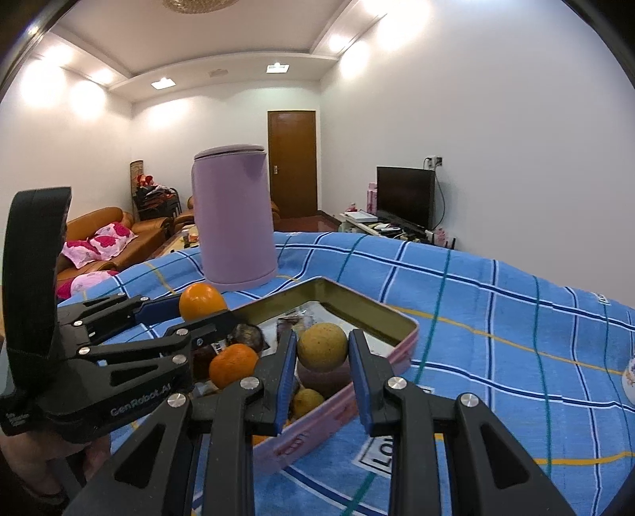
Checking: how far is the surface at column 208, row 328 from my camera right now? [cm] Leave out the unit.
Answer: 13.8
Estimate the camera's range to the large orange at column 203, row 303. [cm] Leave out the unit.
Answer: 15.7
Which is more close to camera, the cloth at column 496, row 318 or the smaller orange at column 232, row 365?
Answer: smaller orange
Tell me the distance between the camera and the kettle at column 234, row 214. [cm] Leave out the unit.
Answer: 33.9
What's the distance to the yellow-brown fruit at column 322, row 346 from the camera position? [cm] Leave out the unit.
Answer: 11.1
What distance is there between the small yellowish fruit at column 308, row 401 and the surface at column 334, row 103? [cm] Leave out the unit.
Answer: 400.2
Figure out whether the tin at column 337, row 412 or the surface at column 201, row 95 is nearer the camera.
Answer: tin at column 337, row 412
